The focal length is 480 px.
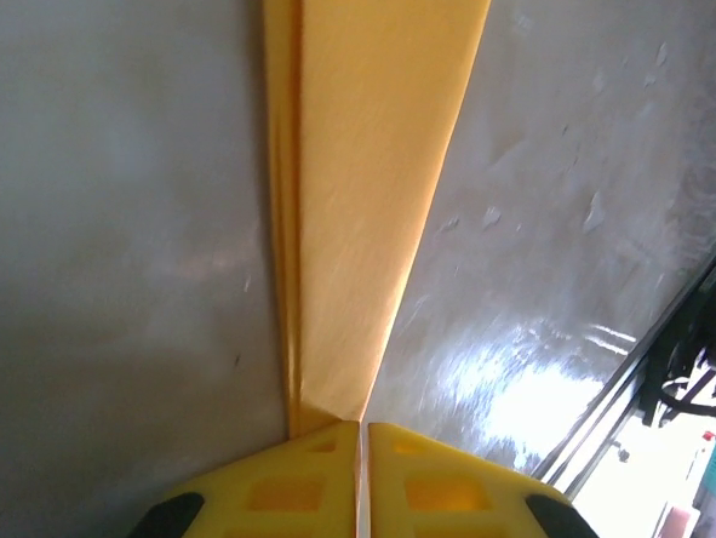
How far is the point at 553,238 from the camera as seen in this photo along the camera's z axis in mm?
135

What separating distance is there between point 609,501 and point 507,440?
0.238 meters

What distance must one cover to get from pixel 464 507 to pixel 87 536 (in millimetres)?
52

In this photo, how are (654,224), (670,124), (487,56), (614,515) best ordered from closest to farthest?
(487,56) < (670,124) < (654,224) < (614,515)

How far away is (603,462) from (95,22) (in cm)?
31.7

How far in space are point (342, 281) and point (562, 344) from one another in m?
0.119

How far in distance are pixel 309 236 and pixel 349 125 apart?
0.68 inches

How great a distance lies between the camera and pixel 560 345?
0.544 feet

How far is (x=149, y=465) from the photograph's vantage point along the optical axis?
0.211ft

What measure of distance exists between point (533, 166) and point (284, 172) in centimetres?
7.4

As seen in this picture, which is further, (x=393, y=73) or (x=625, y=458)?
(x=625, y=458)

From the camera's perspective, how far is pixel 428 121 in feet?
0.266

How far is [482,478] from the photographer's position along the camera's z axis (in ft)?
0.224

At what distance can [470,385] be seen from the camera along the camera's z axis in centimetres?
12.6

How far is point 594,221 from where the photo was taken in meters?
0.154

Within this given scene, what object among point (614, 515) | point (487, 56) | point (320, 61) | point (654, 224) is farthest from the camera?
point (614, 515)

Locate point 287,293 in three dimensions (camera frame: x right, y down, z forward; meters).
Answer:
(-0.011, 0.004, 0.072)

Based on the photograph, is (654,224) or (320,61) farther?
(654,224)

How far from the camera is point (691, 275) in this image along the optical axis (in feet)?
0.989

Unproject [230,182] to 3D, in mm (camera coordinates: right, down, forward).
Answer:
(-16, -11, 61)

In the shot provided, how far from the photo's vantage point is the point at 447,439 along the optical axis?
0.126 meters

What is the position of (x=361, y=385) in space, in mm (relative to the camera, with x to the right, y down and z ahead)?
(1, 22, 90)
